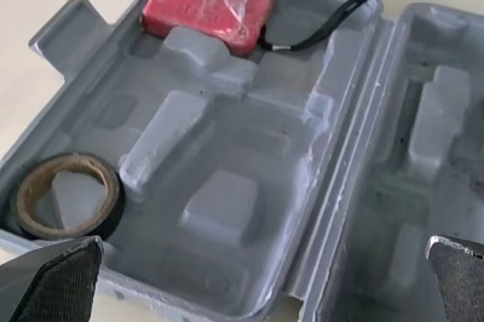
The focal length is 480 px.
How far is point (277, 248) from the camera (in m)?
0.18
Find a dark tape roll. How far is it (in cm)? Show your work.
Location: (36, 182)
Endpoints: (13, 197), (123, 195)
Span in pixels = sqrt((123 - 13)**2 + (197 - 195)**2) = 110 px
Actual span ~ 4.2 cm
Depth = focal length * actual span / span in pixels = 480 * 4.2 / 110 = 18.3 cm
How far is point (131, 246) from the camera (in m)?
0.18
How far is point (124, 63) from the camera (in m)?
0.24
